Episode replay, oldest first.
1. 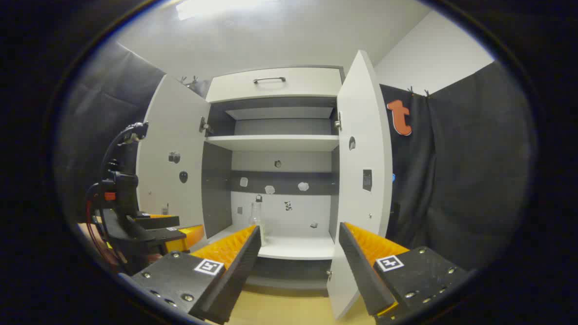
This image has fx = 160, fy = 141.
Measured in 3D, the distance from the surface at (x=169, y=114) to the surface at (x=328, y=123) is 688 mm.
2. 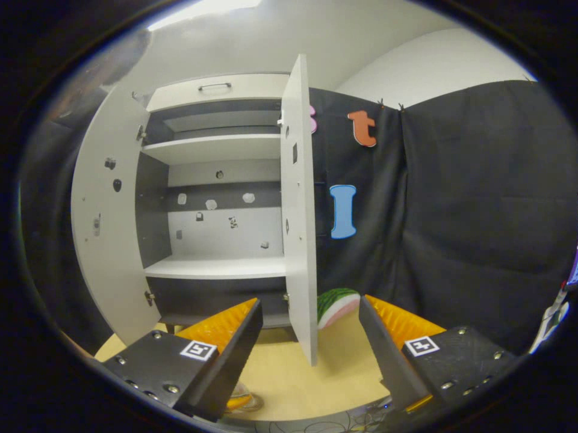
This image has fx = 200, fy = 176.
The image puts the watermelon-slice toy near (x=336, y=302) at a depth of 670 mm.
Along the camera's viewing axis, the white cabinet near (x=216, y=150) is 633 mm out.
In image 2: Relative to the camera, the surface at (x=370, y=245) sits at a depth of 977 mm.
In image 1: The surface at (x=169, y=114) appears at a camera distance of 326 mm.
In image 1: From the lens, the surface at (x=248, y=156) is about 771 mm away.
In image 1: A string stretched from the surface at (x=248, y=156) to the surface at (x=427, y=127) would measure 1227 mm.
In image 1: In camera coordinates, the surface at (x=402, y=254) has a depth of 63 mm.
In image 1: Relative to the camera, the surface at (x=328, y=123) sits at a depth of 756 mm.
